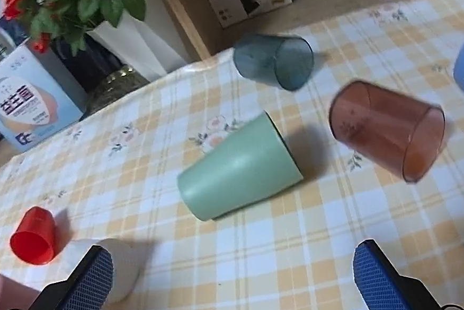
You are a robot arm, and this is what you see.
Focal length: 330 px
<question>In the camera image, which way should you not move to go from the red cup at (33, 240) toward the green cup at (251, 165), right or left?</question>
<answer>left</answer>
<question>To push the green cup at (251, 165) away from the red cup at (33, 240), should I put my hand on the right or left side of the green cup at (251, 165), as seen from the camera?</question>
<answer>left</answer>
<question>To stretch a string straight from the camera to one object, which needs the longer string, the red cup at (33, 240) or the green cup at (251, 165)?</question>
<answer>the red cup</answer>
